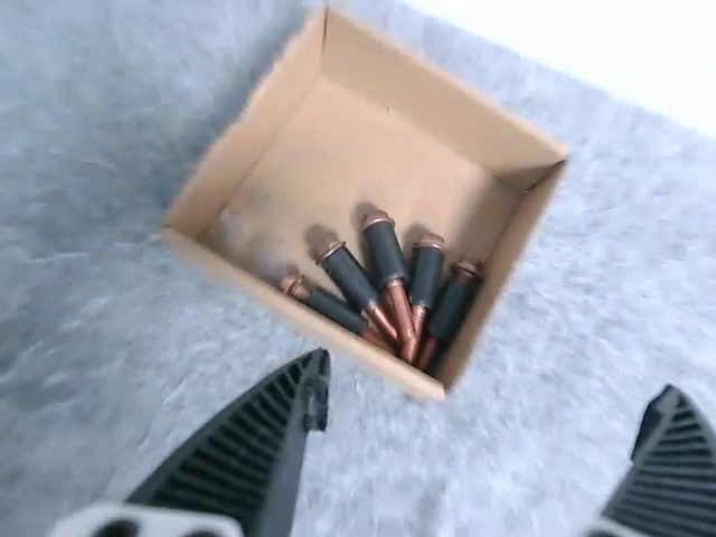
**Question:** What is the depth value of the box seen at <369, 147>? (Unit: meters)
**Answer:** 0.299 m

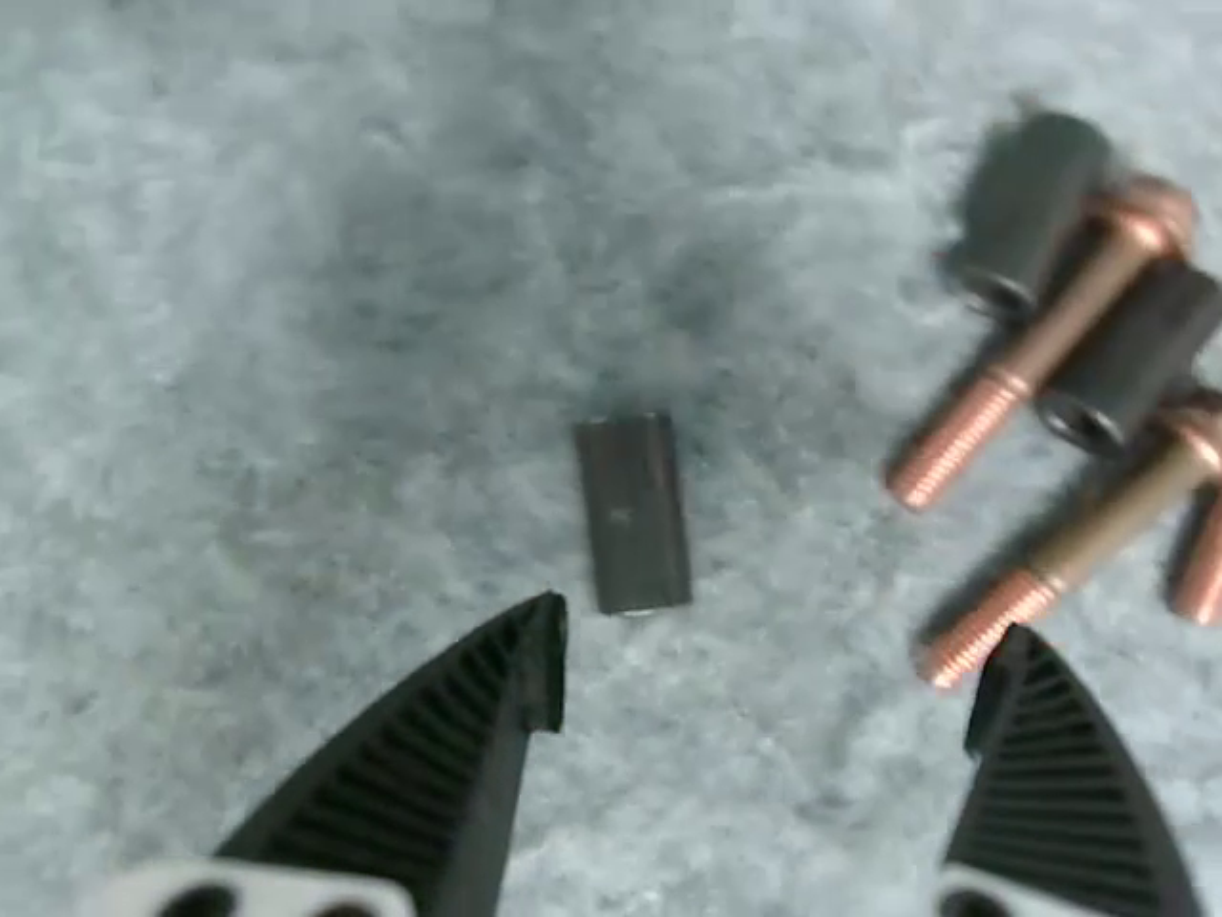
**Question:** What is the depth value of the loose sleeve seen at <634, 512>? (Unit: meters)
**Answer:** 0.145 m

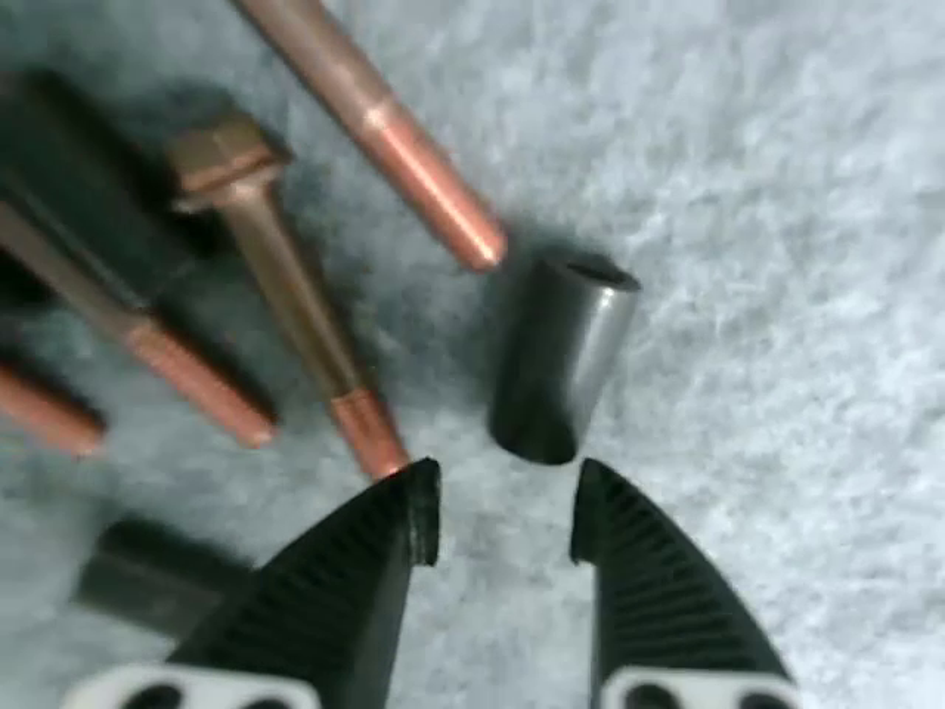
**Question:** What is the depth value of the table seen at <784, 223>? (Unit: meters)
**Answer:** 0.109 m

